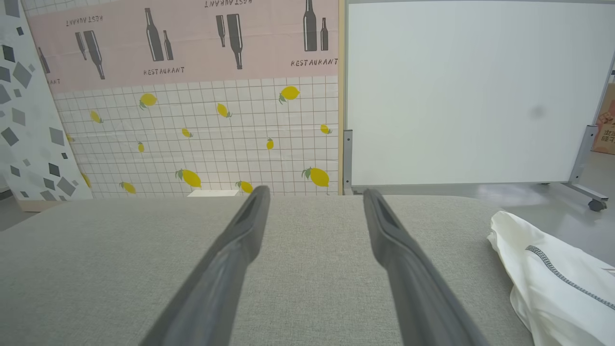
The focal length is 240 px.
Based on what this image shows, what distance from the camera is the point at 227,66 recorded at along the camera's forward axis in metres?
0.89

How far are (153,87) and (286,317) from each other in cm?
103.2

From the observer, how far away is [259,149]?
3.275 feet

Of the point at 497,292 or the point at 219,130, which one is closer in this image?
the point at 497,292

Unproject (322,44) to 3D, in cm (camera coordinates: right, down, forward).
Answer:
(5.4, -46.0, 83.9)

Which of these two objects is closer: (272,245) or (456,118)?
(272,245)

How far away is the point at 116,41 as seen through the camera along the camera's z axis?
2.834ft

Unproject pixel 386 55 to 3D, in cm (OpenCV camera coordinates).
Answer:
(32.5, -48.1, 96.0)

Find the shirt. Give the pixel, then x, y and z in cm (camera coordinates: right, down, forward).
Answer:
(552,278), at (27.0, 11.6, 24.6)

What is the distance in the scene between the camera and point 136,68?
90.5cm

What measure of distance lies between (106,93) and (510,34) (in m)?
1.65

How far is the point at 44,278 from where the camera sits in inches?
12.28

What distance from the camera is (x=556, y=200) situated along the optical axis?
1105mm

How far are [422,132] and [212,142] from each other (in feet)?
3.05

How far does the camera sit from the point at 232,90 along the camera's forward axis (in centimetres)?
91.8

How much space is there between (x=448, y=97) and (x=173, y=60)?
1126 millimetres

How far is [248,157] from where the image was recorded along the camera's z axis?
101.6 cm

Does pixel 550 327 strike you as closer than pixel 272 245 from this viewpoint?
Yes
